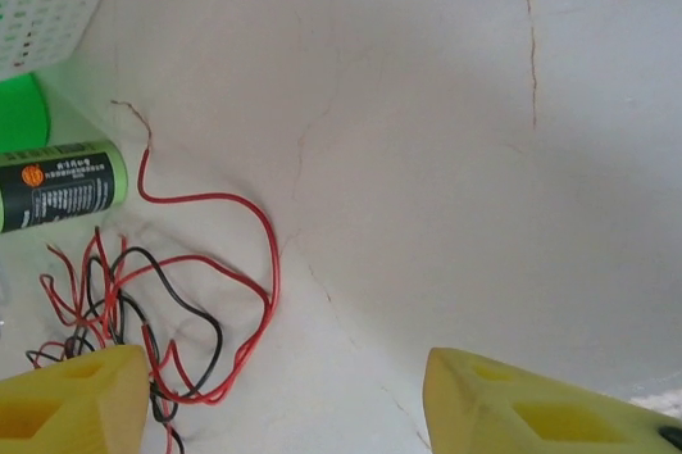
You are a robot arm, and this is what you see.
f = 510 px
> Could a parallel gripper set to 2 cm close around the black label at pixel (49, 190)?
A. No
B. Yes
A. No
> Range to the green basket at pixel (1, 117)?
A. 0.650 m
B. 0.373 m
B. 0.373 m
